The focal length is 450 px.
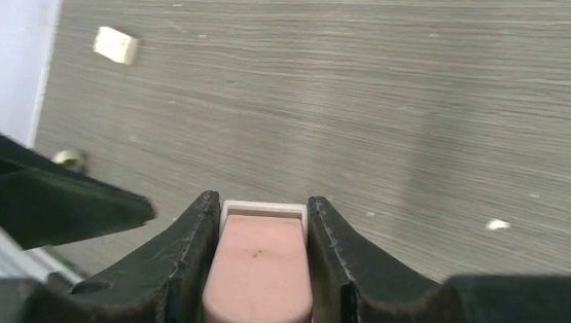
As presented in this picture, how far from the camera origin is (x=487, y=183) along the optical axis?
279 mm

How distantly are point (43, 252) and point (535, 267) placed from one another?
1.832ft

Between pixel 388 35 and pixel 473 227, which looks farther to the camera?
pixel 388 35

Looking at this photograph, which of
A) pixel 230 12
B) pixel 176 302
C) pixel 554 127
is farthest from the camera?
pixel 230 12

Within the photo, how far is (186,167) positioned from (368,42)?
20.9 centimetres

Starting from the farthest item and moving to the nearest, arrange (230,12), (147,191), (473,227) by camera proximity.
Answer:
(147,191) → (230,12) → (473,227)

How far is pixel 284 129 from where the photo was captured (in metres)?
0.37

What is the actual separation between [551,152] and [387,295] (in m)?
0.24

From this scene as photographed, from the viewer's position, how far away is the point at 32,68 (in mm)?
628

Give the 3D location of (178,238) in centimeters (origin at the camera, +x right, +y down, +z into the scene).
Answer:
(-2.5, 1.8, 10.3)

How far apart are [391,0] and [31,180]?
0.26 meters

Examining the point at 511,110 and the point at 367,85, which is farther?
the point at 367,85

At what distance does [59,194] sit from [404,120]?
0.22 m

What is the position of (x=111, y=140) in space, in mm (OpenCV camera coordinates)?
(-199, -24, 502)

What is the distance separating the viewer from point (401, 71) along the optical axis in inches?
12.38

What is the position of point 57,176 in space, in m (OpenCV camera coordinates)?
(-0.104, 0.007, 0.199)

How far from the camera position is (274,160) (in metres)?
0.37

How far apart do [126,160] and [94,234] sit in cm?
27.9

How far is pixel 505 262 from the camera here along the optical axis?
0.886 ft

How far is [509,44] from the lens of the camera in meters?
0.28

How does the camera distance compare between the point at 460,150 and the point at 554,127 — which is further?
the point at 460,150

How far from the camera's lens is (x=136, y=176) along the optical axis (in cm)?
47.3

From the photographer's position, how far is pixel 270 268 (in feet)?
0.35
